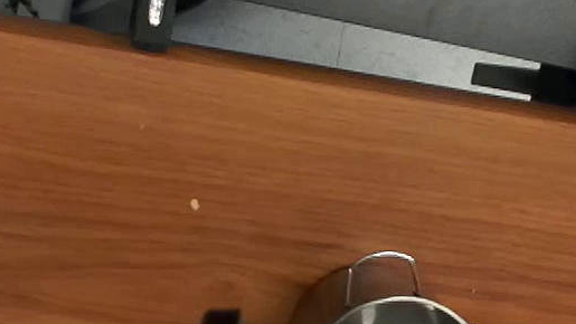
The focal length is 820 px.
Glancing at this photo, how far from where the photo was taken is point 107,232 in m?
0.44

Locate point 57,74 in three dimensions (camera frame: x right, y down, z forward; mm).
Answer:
(-114, -43, 420)

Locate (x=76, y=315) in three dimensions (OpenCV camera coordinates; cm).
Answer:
(-11.5, 8.4, 44.7)

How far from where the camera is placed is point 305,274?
18.01 inches

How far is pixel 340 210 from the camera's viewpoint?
453 mm

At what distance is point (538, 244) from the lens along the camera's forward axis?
18.54 inches

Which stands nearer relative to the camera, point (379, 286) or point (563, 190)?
point (379, 286)

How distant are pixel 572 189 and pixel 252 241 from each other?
7.33 inches

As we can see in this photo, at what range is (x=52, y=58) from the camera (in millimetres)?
418

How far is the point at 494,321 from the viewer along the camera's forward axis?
1.560 ft

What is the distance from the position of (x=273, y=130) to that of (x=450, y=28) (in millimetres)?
117

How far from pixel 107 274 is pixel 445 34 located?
9.01 inches

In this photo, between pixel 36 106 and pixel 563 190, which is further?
pixel 563 190

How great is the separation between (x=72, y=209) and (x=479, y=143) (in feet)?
0.73

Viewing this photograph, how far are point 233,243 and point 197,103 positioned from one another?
0.257 ft

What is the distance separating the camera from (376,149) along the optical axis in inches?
17.65

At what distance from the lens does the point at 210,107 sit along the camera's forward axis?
1.420 ft

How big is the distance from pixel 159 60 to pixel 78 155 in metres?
0.06

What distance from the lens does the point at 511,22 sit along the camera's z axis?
468mm

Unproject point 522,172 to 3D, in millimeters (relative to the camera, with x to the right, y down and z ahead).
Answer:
(133, 6, 461)
